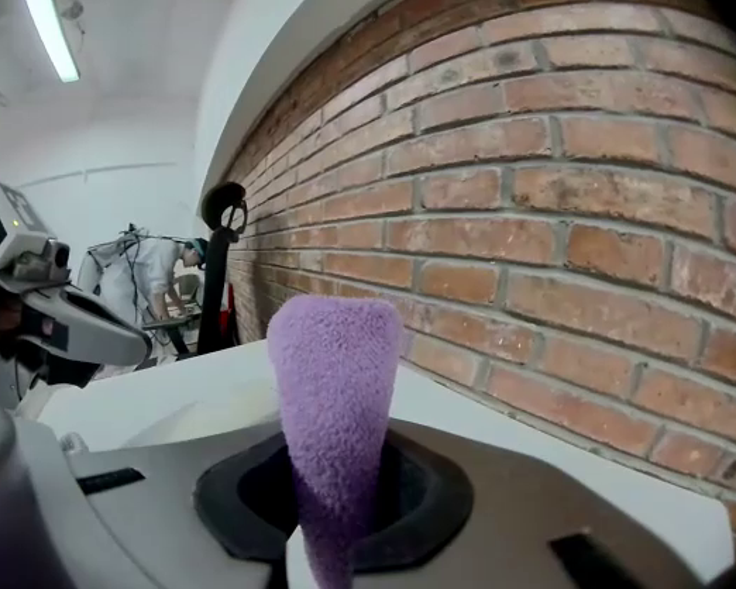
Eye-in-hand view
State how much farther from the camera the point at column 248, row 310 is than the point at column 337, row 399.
roughly 102.1 cm

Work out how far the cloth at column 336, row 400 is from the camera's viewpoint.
roughly 4.5 cm

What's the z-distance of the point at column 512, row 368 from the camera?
roughly 23.7 cm

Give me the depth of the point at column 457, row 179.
roughly 25.7 cm

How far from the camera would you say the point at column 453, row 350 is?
roughly 29.3 cm

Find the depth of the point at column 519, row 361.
roughly 23.0 cm

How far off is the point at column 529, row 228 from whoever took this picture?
roughly 21.0 cm

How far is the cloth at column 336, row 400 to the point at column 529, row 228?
roughly 26.8 cm

